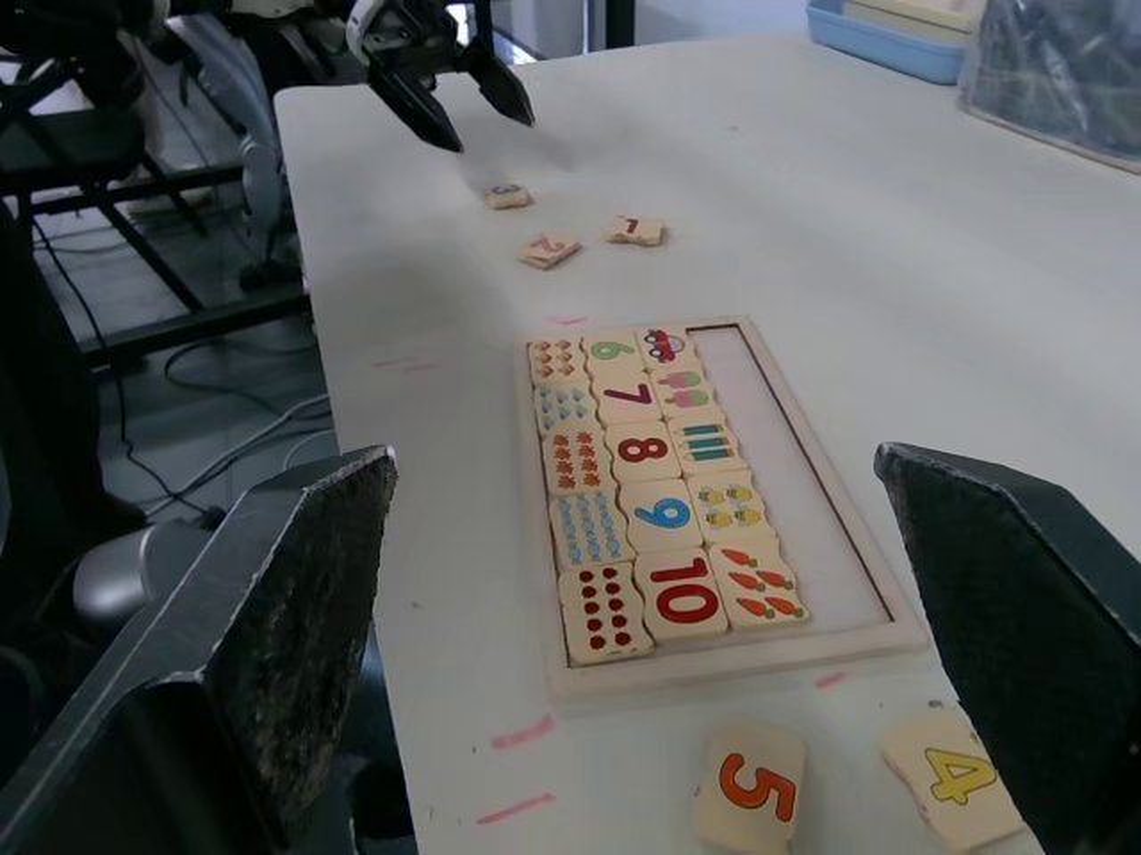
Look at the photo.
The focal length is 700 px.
[request] Wider than 300 mm? I mean the puzzle board. Answer yes or no.
[reply] No.
[request] Work out how far the small tile located at 674,583 is from the camera's viewpoint. Report lengths in millimeters. A rough figure will do. Tell me briefly.
[reply] 249 mm or so.
[request] Check whether the small tile located at 674,583 measures more than 10 mm from side to side. Answer yes or no.
[reply] Yes.
[request] Camera-to-puzzle board range? Report lengths in millimeters. A rough figure will do. Answer in a sentence.
[reply] It's roughly 261 mm from the lens.
